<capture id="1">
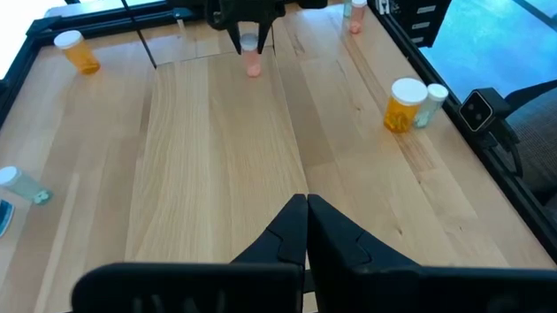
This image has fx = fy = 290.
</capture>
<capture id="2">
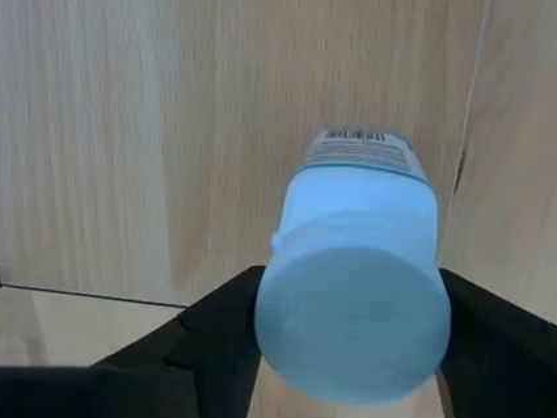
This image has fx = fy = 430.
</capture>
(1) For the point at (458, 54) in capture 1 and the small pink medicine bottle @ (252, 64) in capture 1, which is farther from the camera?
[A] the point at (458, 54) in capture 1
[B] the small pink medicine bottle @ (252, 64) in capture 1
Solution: A
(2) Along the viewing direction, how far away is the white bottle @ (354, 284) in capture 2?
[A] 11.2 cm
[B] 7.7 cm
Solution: B
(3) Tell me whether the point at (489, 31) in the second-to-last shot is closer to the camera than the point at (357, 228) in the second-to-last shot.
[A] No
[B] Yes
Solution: A
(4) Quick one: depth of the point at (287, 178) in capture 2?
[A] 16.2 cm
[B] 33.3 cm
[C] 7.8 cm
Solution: A
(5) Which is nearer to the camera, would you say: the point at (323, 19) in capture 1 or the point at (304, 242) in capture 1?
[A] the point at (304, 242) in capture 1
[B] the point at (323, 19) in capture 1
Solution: A
